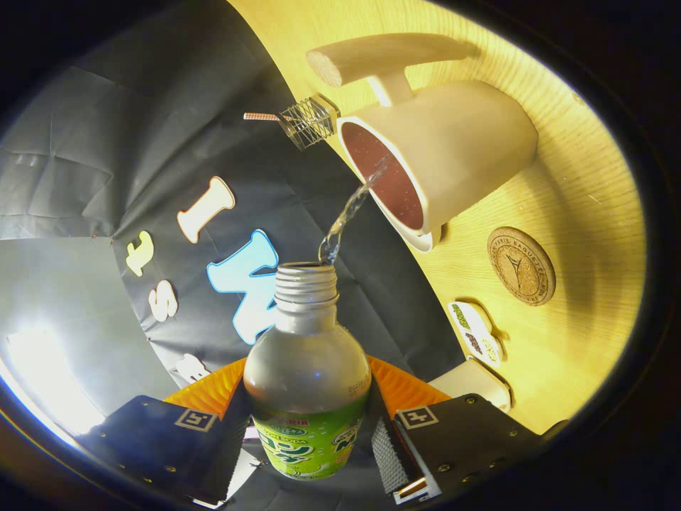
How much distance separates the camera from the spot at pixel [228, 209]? roughly 0.728 m
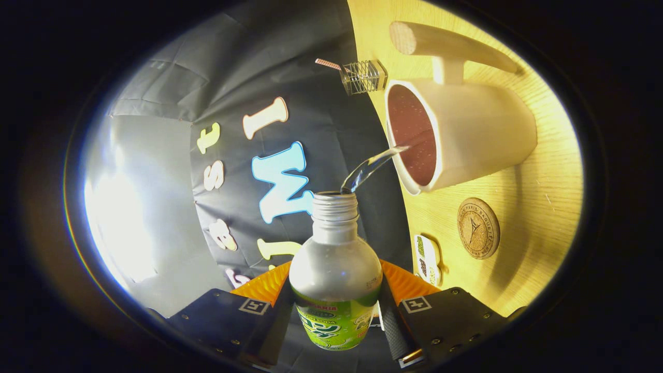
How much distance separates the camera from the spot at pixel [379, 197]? roughly 0.615 m
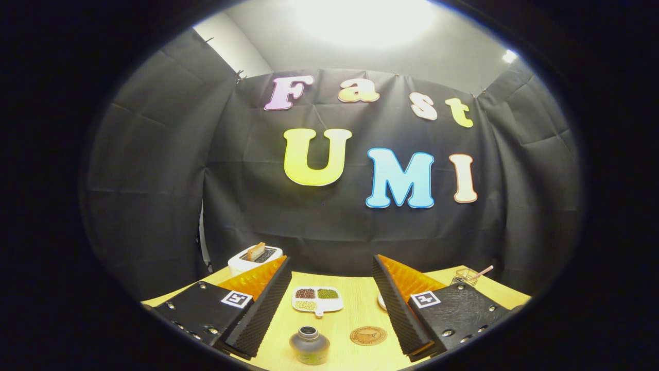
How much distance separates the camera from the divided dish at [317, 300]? roughly 0.384 m
